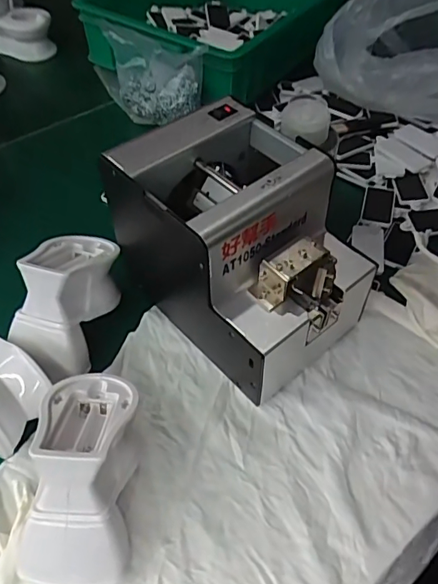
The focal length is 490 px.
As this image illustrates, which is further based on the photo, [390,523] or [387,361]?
[387,361]

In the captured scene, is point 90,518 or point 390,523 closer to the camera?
point 90,518

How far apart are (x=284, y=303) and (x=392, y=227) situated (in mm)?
214

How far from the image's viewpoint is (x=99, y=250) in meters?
0.43

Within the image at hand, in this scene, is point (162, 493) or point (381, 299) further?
point (381, 299)

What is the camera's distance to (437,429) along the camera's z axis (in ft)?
1.22

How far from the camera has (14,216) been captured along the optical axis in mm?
612

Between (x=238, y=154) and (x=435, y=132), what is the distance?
1.078 ft

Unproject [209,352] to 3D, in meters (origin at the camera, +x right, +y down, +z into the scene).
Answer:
(-0.008, 0.052, 0.412)

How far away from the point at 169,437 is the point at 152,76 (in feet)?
1.47

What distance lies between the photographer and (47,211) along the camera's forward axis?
60.4cm

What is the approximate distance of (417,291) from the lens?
1.379 feet

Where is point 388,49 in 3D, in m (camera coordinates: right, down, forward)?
(0.203, -0.289, 0.585)

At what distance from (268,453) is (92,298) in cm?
18.7

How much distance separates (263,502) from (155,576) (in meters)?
0.09

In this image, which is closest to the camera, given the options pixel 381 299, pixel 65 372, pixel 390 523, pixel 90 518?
pixel 90 518

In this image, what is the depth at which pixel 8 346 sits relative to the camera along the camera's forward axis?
0.36m

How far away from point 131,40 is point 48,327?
39.7 cm

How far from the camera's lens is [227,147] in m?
0.39

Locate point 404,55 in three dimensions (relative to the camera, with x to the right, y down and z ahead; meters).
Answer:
(0.228, -0.291, 0.600)

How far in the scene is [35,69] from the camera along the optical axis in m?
0.75

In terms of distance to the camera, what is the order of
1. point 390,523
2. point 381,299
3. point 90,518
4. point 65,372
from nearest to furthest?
point 90,518, point 390,523, point 65,372, point 381,299

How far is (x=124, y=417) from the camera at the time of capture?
0.32 meters
